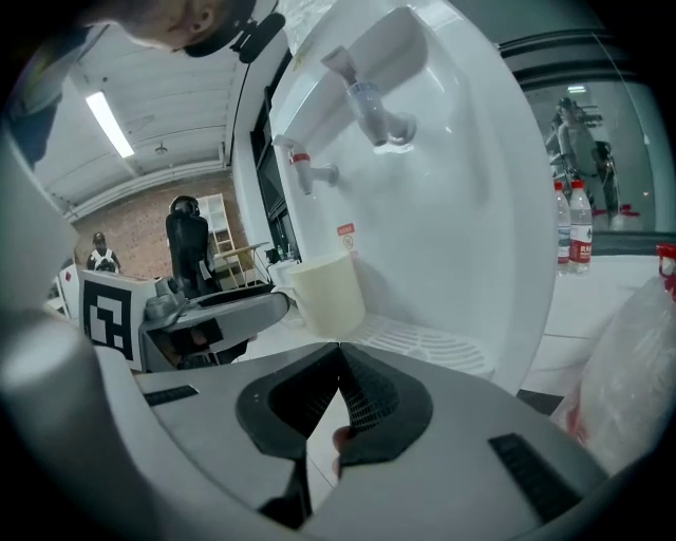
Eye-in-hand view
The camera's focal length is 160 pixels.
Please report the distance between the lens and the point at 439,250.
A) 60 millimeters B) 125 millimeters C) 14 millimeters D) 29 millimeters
B
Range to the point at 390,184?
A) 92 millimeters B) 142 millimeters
B
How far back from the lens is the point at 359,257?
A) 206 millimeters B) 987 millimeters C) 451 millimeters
A
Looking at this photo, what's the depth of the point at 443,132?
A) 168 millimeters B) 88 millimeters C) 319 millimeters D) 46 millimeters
B
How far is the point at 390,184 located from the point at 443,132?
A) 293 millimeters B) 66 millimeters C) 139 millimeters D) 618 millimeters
B
